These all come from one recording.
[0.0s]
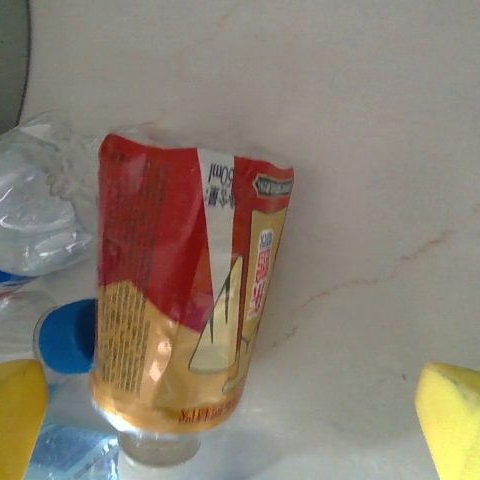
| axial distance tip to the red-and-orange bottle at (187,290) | 24 mm |
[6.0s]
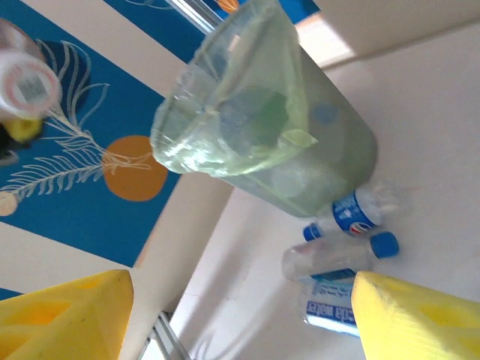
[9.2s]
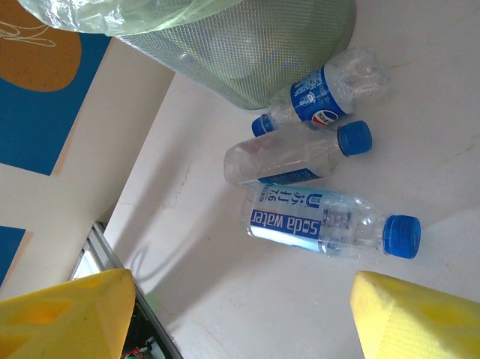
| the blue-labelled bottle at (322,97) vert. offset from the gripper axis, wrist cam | 15 mm up |
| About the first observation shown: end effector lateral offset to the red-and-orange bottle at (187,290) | 12 mm left |
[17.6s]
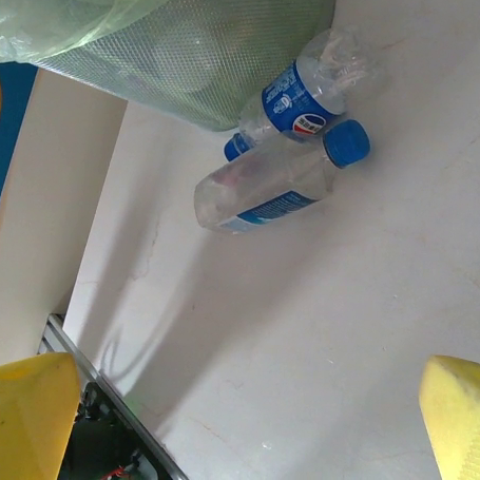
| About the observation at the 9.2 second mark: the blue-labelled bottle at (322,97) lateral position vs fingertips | 79 mm right |
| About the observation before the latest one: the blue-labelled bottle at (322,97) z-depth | 288 mm |
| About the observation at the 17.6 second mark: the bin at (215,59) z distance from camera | 333 mm |
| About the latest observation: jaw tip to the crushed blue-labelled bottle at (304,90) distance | 263 mm |
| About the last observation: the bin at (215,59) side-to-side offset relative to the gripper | 27 mm left |
